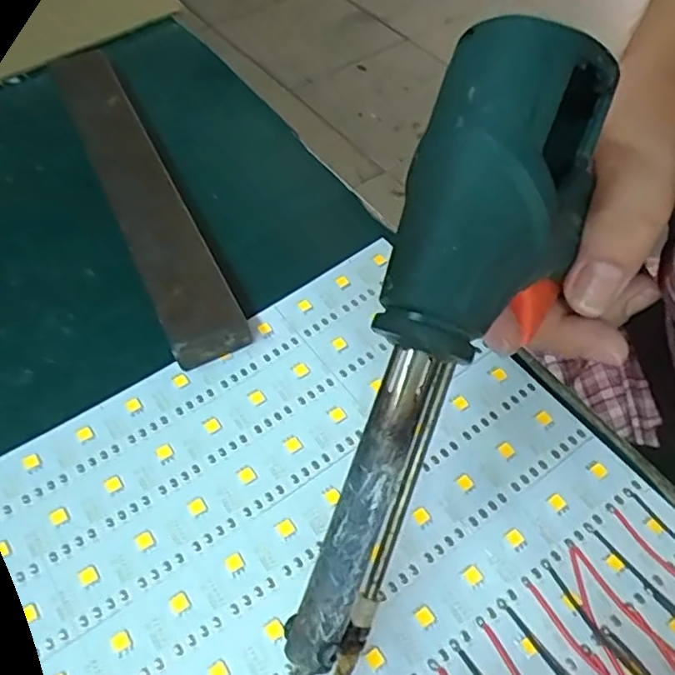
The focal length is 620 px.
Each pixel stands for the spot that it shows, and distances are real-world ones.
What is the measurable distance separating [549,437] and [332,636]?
111 mm

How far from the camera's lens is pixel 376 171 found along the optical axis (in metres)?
1.56

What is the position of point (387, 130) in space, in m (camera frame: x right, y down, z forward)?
(0.131, -0.540, 1.627)

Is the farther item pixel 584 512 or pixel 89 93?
pixel 89 93

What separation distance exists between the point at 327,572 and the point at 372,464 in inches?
1.10

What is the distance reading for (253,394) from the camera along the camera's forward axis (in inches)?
9.21

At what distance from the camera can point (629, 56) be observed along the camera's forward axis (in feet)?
0.80

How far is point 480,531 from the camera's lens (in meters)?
0.20

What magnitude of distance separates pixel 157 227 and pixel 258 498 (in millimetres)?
124

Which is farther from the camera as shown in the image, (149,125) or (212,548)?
(149,125)

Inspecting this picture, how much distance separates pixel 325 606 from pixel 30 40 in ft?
1.77

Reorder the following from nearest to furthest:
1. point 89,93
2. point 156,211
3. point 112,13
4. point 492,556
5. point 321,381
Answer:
point 492,556 < point 321,381 < point 156,211 < point 89,93 < point 112,13

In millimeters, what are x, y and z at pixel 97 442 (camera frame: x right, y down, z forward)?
(-86, 37, 223)

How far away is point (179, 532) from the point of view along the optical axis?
0.675ft

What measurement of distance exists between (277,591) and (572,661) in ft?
0.29

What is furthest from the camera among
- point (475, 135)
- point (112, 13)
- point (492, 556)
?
point (112, 13)

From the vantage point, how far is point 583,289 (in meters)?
0.19

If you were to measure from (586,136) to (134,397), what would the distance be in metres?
0.17

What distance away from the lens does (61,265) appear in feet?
0.90

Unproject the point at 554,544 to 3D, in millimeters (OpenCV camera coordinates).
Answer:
(70, 67, 201)

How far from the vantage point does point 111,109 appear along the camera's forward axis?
1.005ft

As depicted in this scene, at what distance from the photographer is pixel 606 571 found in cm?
19.6

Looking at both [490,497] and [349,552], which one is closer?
[349,552]
